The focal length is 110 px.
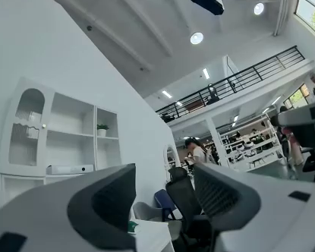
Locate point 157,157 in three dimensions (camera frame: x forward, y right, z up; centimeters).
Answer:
(226.2, -0.3, -62.2)

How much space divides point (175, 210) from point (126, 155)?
1193 mm

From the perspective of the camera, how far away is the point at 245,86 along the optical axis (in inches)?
153.28

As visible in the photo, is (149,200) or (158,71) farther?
(158,71)

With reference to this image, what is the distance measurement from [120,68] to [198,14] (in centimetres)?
458.2

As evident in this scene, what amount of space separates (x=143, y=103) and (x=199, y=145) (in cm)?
150.9

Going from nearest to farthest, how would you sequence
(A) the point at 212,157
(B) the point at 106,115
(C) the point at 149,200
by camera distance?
1. (B) the point at 106,115
2. (C) the point at 149,200
3. (A) the point at 212,157

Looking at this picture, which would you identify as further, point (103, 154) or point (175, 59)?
point (175, 59)

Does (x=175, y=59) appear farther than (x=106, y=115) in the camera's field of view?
Yes

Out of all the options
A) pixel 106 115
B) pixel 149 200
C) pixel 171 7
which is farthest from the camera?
pixel 171 7

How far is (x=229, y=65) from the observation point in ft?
15.891

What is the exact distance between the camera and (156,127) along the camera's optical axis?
105.53 inches

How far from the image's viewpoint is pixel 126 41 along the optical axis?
421.9cm

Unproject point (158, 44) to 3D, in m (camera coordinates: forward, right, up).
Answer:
(4.544, -0.015, 3.815)

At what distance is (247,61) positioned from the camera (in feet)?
13.225

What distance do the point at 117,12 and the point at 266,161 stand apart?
8.736 meters

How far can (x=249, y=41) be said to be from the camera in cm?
380.1

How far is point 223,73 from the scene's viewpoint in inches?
211.72

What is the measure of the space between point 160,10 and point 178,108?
4511 millimetres

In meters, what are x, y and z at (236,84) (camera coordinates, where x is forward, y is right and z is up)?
(4.161, 3.491, 1.735)

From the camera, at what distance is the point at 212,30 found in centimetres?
381.5

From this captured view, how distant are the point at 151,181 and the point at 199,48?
5.915 m

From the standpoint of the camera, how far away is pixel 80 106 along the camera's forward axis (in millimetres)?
1079
